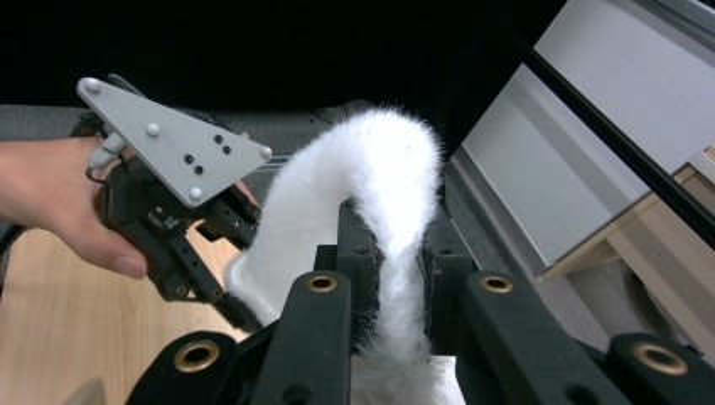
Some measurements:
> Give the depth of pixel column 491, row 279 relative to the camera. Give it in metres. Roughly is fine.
Depth: 0.07 m.
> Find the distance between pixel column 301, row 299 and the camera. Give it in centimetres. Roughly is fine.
I'd say 7 cm.
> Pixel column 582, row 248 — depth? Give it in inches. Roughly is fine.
Roughly 53 in from the viewpoint.
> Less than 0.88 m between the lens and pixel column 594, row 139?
no
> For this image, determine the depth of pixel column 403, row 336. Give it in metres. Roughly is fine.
Pixel column 403, row 336 sits about 0.08 m away.
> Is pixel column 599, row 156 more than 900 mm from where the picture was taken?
yes
